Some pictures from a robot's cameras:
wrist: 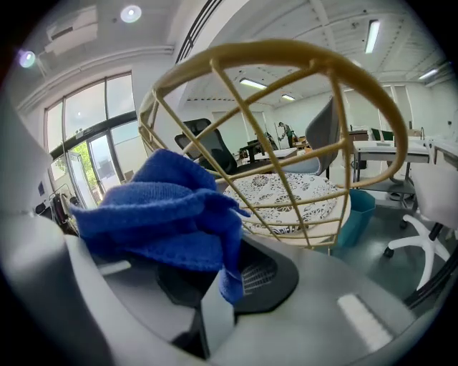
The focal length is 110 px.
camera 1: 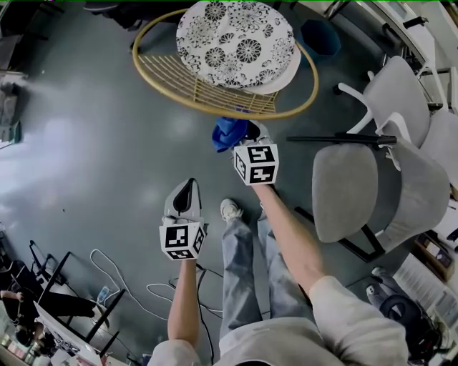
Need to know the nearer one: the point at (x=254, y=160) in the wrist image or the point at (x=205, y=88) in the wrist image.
The point at (x=254, y=160) in the wrist image is closest.
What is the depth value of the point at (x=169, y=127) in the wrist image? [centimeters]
Approximately 268 cm.
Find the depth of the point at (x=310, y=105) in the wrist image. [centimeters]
The camera is 368 cm from the point at (x=310, y=105) in the wrist image.
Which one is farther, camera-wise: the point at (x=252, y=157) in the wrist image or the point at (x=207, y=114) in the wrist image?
The point at (x=207, y=114) in the wrist image, it's more distant.
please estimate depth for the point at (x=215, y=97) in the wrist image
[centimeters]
It's about 315 cm away.
